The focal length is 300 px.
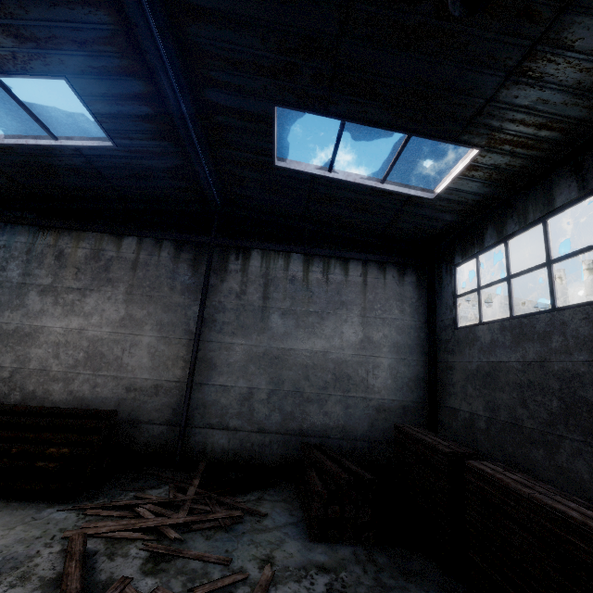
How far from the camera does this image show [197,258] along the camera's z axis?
410 inches

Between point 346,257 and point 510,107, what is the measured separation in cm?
604

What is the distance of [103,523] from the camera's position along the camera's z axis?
569 cm

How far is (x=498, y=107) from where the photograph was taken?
5270 millimetres

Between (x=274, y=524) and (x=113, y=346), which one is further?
(x=113, y=346)

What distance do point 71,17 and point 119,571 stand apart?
895cm

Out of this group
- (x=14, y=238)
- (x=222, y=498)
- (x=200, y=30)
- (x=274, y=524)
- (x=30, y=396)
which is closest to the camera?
(x=200, y=30)

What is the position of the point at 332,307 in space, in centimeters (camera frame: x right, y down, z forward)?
(124, 37, 1032)

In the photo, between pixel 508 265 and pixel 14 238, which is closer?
pixel 508 265

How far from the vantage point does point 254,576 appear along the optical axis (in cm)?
475

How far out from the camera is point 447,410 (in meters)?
9.05

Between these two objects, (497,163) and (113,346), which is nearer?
(497,163)

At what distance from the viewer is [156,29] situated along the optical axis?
507cm

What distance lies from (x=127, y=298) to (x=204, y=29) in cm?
792

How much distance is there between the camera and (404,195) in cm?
816

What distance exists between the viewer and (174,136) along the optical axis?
751cm

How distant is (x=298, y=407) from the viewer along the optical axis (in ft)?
31.3

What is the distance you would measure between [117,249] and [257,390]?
269 inches

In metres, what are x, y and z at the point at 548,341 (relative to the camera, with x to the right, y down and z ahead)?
(5.02, 0.90, 5.91)

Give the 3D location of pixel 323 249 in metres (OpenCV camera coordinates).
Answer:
(0.98, -1.67, 10.59)

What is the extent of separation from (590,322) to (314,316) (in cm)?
677

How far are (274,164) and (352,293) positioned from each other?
4977 mm

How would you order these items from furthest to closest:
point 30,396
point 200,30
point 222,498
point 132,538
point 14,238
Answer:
point 14,238 → point 30,396 → point 222,498 → point 132,538 → point 200,30
